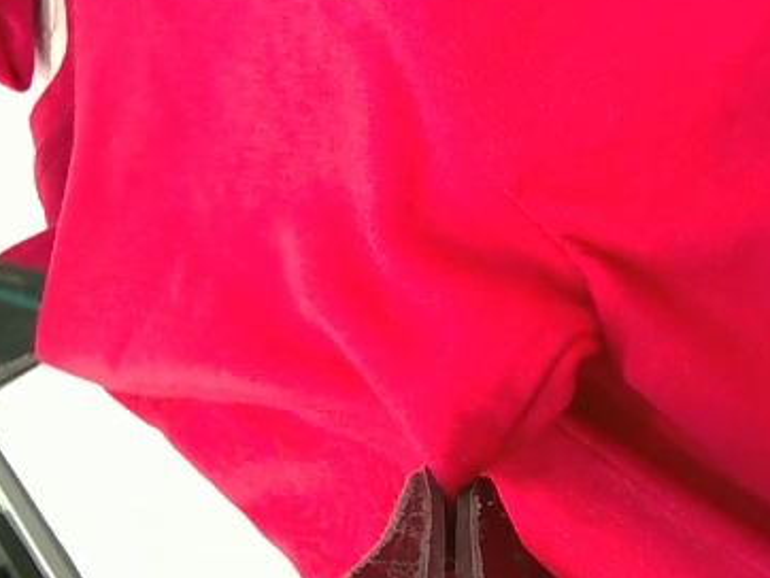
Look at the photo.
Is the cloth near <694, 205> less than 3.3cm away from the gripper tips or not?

no

